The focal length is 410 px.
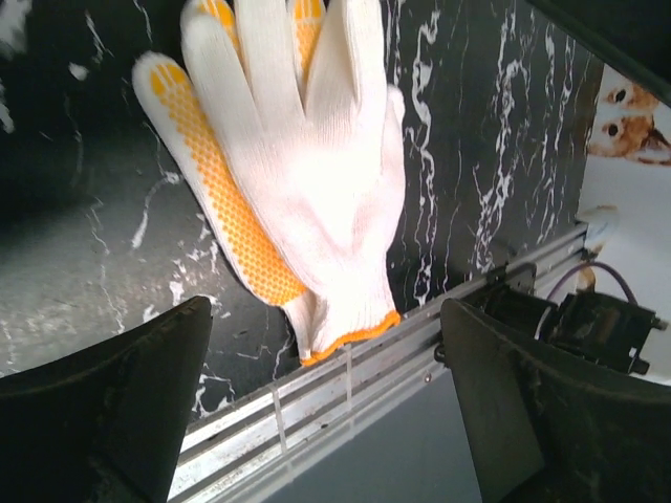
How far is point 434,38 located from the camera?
30.6 cm

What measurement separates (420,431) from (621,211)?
18.43 inches

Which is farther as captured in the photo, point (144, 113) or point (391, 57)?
point (391, 57)

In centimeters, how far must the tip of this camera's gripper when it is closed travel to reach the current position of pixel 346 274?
12.1

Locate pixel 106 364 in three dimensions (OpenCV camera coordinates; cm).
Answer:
(-4.6, 2.3, 8.4)

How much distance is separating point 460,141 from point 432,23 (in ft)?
0.335

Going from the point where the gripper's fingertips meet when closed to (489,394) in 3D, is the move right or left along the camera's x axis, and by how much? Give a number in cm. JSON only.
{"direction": "right", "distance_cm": 4.3}

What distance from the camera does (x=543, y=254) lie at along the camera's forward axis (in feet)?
1.852

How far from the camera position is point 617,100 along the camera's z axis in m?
0.593

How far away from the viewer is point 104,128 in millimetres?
179

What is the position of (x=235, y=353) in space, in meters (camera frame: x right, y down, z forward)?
(-0.058, 0.062, 0.257)

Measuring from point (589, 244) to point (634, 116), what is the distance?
20.0 cm

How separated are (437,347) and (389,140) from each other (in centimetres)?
23.2

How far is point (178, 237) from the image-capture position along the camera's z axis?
213 mm

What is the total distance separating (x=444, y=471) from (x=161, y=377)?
0.510 m

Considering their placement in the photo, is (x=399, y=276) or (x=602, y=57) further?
(x=399, y=276)

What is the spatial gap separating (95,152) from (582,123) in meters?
0.582

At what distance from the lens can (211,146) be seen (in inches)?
8.07

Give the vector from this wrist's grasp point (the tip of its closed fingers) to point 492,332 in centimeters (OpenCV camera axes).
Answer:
(4.3, 0.1, -4.3)

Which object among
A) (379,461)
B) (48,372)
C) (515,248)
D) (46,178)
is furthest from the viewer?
(515,248)

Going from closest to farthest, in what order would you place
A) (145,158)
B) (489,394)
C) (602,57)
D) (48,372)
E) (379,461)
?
1. (48,372)
2. (489,394)
3. (602,57)
4. (145,158)
5. (379,461)

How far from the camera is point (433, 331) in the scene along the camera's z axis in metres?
0.416

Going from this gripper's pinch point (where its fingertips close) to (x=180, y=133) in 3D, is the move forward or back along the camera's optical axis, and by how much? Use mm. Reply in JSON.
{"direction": "forward", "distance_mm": 45}

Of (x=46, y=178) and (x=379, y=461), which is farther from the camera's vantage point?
(x=379, y=461)

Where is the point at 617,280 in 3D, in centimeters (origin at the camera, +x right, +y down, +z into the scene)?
(43.0, 3.7, 60.3)

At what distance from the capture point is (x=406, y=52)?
28.9 centimetres

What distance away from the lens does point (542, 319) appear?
1.386 ft
